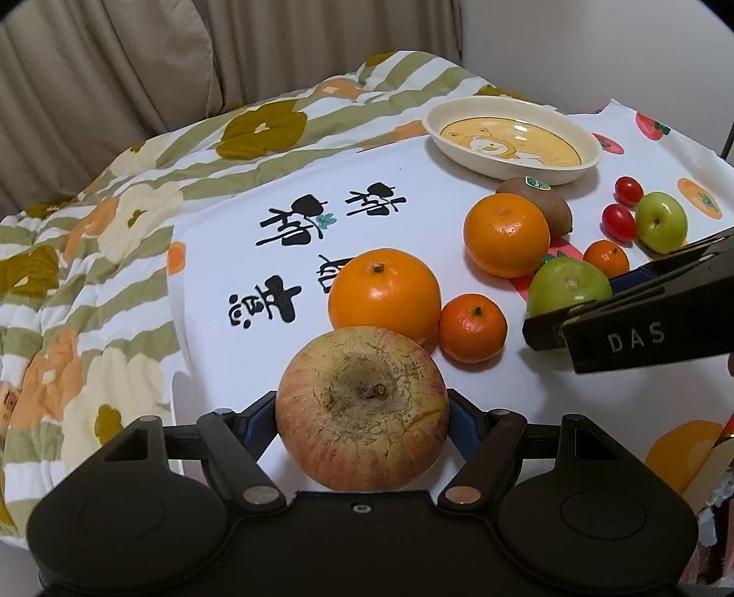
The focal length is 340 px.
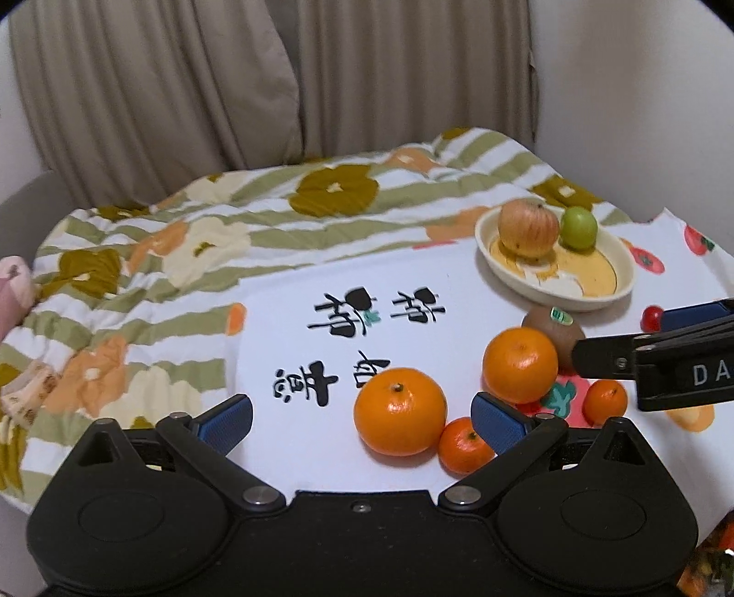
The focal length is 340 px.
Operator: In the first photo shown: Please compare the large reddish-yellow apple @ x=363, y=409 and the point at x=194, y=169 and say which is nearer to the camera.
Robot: It's the large reddish-yellow apple @ x=363, y=409.
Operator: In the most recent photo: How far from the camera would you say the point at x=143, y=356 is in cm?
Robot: Looks like 60.2 cm.
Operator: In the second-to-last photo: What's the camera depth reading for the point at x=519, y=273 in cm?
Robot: It's about 20.3 cm away.
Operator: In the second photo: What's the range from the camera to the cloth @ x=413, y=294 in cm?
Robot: Roughly 34.9 cm from the viewpoint.
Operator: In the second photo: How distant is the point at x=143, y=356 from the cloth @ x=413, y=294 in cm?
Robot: Just about 57.1 cm.
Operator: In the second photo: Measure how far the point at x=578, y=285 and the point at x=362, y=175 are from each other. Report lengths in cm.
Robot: I get 75.7 cm.
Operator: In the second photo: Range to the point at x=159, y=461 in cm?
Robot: 8.5 cm, roughly.
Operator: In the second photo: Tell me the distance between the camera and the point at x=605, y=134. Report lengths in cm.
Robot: Close to 85.2 cm.
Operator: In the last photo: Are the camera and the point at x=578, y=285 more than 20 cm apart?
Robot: yes
